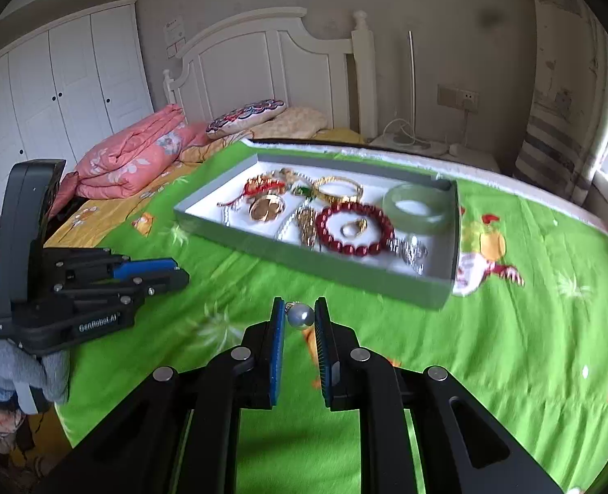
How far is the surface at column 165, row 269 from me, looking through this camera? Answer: About 18.1 centimetres.
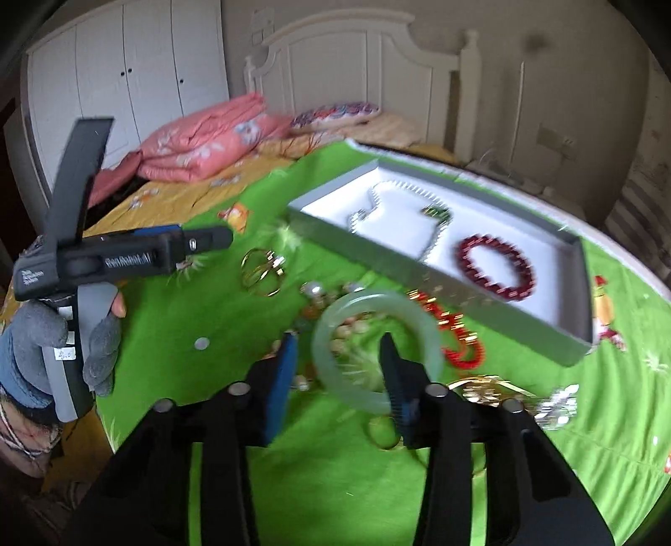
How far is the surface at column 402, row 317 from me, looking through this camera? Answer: About 17.1 centimetres.
